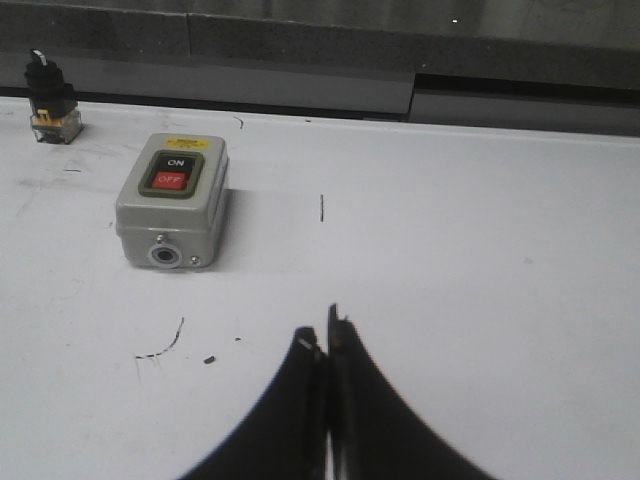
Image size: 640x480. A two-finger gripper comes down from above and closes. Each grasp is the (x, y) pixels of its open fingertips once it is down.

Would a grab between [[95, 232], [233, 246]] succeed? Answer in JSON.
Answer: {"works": true}

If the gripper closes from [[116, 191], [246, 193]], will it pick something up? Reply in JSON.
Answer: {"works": true}

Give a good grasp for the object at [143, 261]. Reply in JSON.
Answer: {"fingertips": [[110, 205], [243, 211]]}

